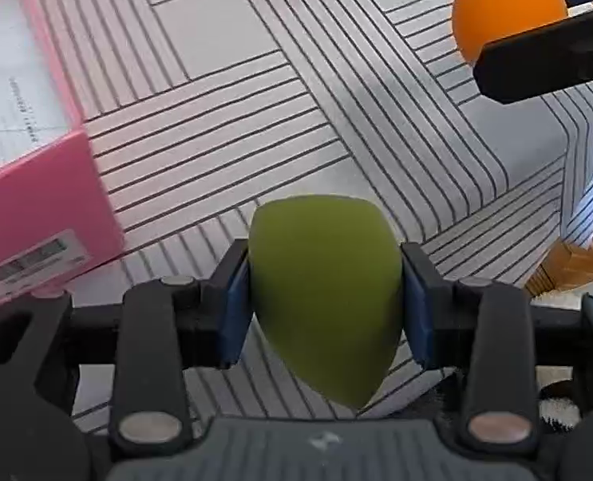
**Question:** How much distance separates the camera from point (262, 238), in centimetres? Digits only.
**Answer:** 14.2

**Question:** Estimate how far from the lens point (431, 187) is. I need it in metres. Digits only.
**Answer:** 0.299

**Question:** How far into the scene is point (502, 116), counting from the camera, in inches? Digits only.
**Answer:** 12.6

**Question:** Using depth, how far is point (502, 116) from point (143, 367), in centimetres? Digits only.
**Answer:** 28.8

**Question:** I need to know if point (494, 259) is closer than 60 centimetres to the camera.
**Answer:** Yes

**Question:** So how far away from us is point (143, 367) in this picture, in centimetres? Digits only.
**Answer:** 8.3

